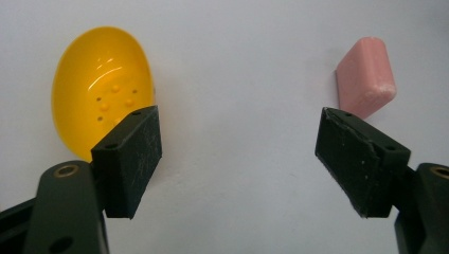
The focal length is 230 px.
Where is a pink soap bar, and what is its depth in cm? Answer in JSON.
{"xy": [365, 82], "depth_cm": 21.8}
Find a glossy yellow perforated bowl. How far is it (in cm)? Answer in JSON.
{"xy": [103, 82], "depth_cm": 21.2}
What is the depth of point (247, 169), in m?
0.22
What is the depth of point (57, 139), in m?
0.21
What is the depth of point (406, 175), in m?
0.07
